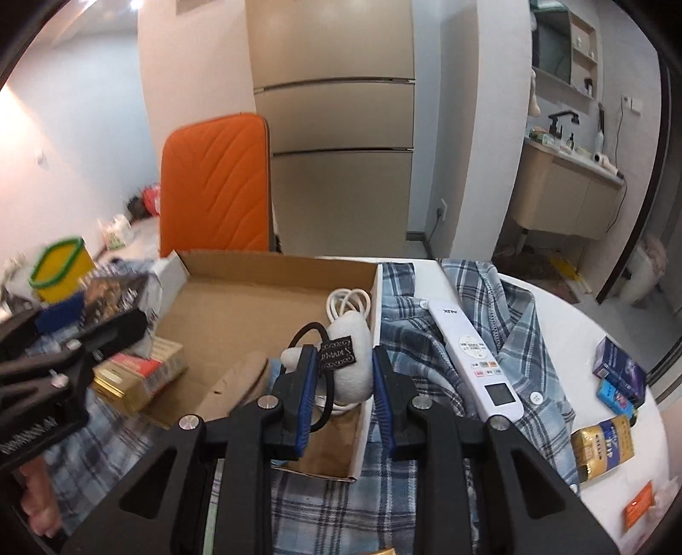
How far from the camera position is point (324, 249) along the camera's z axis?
1098 mm

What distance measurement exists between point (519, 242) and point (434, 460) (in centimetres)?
188.3

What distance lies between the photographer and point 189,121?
1110mm

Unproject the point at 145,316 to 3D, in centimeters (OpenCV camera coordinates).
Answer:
(-10.7, 1.7, 11.5)

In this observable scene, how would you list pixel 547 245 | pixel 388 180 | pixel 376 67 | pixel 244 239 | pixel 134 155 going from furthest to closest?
pixel 134 155 > pixel 547 245 > pixel 388 180 > pixel 376 67 > pixel 244 239

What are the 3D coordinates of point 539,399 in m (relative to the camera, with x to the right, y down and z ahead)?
(0.160, 0.091, 0.150)

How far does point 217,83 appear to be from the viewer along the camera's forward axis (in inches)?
38.43

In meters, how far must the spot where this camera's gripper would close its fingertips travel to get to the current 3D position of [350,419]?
0.08

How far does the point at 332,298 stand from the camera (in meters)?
0.24

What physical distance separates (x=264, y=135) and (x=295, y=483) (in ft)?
1.57

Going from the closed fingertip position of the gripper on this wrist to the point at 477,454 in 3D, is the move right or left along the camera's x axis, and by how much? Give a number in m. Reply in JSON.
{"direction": "right", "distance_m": 0.041}

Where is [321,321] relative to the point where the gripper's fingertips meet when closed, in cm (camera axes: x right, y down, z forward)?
(-1.9, -0.3, 11.6)

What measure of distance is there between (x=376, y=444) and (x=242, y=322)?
0.17 metres

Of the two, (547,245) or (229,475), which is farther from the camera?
(547,245)

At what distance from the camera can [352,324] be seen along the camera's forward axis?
123mm

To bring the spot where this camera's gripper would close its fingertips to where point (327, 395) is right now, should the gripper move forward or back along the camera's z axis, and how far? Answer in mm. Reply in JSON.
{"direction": "back", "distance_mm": 20}

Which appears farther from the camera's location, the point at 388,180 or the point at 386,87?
the point at 388,180

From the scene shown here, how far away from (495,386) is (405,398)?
0.419 ft

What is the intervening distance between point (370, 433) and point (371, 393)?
84 millimetres

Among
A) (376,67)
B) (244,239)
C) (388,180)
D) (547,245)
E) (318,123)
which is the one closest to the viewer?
(244,239)

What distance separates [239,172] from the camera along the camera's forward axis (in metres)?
0.42

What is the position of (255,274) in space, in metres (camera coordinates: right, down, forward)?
(-0.092, -0.012, 0.275)

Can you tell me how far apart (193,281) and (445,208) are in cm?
119.6

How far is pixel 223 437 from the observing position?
64 millimetres

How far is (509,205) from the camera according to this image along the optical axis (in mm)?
1069

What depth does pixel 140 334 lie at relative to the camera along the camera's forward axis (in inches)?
4.33
